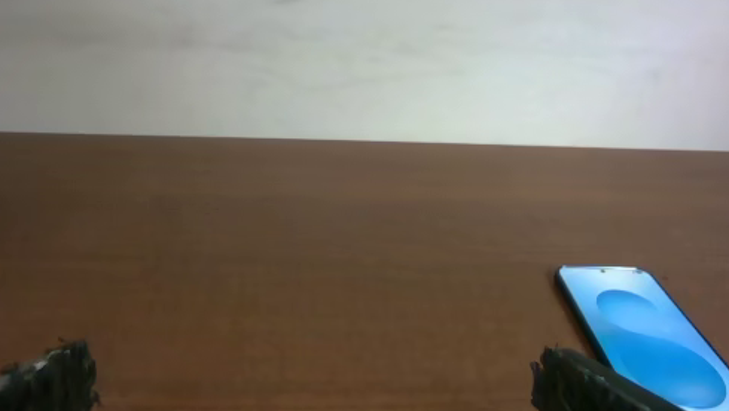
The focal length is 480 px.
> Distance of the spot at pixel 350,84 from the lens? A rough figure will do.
0.59 m
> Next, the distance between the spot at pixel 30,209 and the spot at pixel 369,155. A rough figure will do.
0.37 m
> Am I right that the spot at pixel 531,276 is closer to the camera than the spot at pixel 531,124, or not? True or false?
true
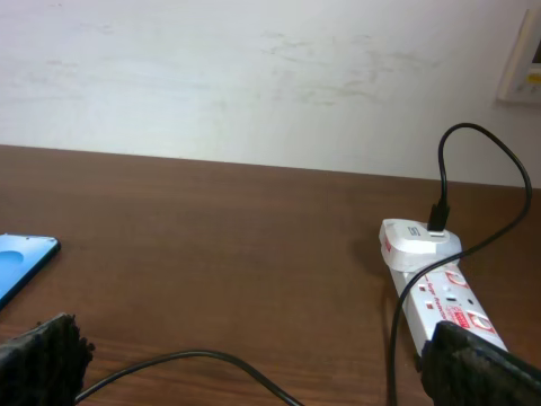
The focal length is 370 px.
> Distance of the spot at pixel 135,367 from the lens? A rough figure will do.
0.27 m
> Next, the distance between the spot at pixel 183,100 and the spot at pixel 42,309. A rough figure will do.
0.38 m
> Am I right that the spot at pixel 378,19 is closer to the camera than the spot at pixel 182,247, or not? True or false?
false
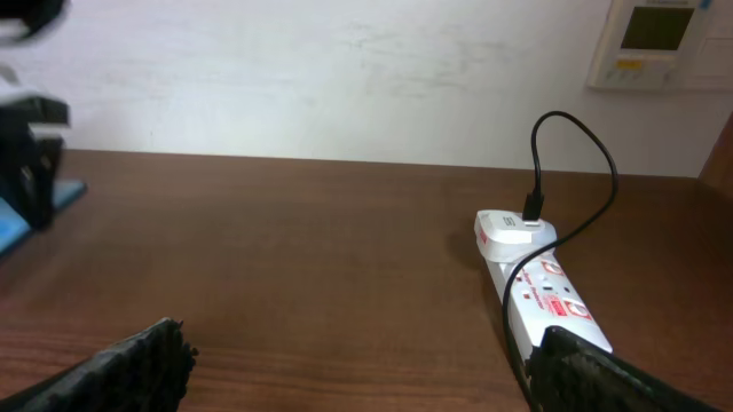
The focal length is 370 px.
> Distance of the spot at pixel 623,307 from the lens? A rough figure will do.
0.35 m
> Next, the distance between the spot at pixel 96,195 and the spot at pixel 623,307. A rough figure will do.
0.63 m
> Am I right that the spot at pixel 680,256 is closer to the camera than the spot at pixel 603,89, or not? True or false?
true
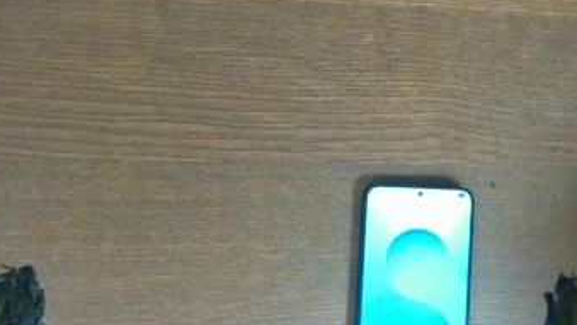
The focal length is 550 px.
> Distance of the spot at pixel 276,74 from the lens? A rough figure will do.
0.36 m
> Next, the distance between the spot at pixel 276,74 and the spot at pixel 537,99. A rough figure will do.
0.19 m
